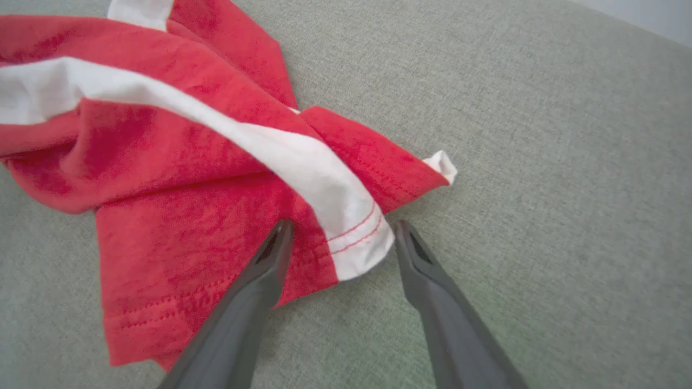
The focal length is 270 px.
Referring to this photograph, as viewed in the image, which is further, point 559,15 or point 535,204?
point 559,15

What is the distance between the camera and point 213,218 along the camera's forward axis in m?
0.116

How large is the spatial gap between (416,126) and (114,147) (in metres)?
0.149

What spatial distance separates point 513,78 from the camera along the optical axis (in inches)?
6.14

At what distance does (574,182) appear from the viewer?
0.126 metres

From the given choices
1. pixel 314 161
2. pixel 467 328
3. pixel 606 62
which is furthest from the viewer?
pixel 606 62

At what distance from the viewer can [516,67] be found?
0.526 ft

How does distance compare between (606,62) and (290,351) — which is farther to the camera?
(606,62)

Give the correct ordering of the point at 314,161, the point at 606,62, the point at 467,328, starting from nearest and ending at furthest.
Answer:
the point at 467,328
the point at 314,161
the point at 606,62

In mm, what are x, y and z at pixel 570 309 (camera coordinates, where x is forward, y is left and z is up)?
(106, -92, -40)

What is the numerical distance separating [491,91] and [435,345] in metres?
0.147

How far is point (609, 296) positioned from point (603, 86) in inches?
5.04

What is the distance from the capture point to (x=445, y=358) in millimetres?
64

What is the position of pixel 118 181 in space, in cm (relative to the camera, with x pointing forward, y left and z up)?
(11.9, 10.5, 1.5)

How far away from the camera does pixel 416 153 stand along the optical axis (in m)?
0.138

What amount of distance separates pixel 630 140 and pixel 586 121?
0.024 m

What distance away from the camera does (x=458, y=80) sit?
0.157 m

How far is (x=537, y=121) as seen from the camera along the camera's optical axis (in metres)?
0.142

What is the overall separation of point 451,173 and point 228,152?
0.335ft

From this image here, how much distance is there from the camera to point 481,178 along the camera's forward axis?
0.130 meters

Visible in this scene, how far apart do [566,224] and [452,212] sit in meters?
0.051

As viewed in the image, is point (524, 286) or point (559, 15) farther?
point (559, 15)

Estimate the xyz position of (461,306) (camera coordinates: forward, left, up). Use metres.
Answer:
(0.071, -0.031, -0.025)
